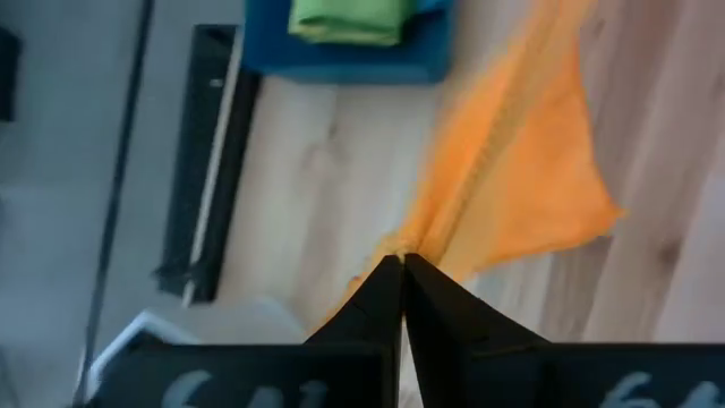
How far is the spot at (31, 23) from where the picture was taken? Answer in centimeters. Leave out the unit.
189.6
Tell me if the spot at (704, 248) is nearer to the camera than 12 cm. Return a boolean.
False
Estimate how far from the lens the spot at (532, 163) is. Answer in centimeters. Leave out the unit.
29.4
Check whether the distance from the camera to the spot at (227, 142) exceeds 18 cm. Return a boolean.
True
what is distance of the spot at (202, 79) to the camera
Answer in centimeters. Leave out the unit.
71.9
